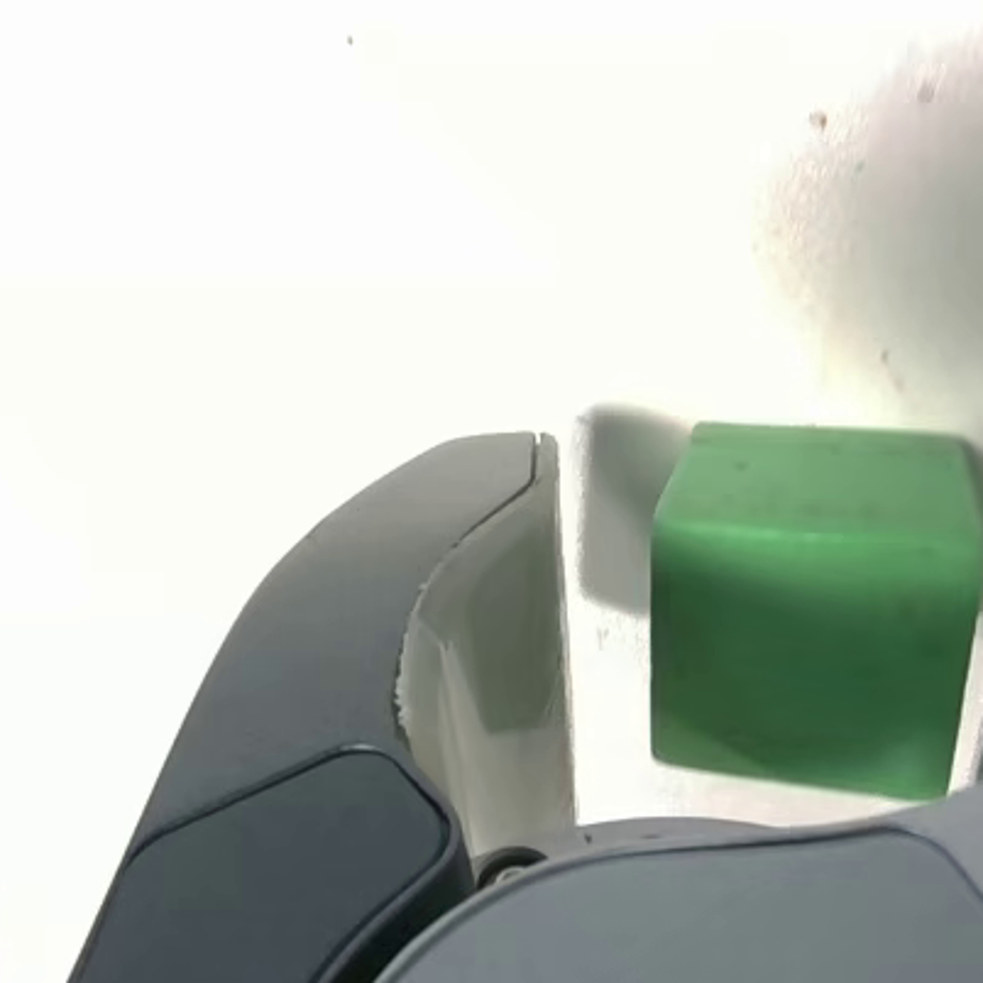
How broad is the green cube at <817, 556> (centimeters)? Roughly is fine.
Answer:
4 centimeters
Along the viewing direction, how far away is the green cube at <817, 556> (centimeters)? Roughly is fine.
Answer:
12 centimeters
